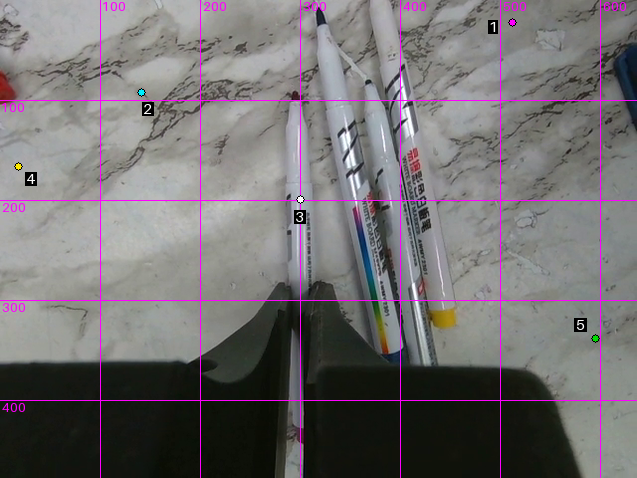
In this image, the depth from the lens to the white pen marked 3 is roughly 141 millimetres.
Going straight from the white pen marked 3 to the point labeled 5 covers 134 millimetres.
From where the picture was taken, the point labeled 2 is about 143 millimetres away.
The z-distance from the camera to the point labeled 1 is 146 millimetres.
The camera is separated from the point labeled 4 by 144 millimetres.
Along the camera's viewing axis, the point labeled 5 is 159 millimetres out.
